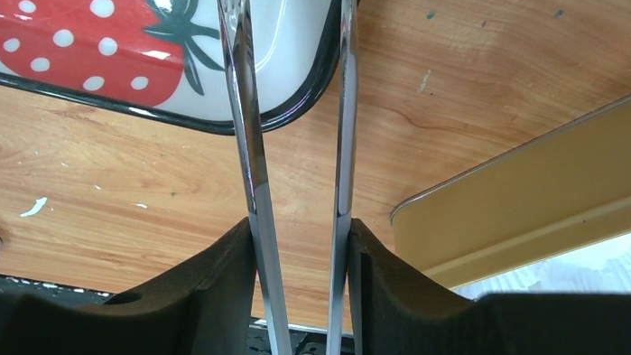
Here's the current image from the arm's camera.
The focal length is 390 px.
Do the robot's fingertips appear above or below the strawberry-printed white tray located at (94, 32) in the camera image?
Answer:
below
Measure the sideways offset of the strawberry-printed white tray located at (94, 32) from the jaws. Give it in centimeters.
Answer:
8.1 to the left
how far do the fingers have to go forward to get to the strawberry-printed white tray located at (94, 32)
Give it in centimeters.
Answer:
5.6
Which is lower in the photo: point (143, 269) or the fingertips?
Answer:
point (143, 269)
